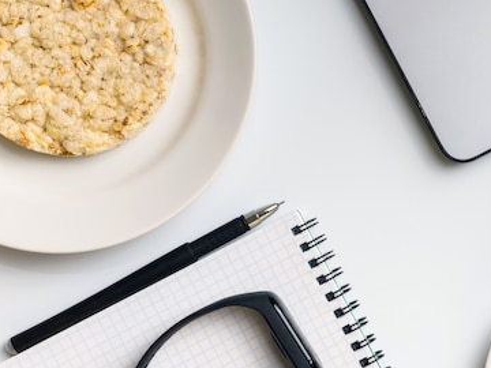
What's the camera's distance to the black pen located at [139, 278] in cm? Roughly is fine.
65
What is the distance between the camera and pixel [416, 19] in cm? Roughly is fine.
65
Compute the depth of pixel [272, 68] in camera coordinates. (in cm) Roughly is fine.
66
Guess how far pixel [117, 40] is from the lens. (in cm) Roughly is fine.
64
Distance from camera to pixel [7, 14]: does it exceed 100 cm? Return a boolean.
false
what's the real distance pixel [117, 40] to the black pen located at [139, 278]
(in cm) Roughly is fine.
11
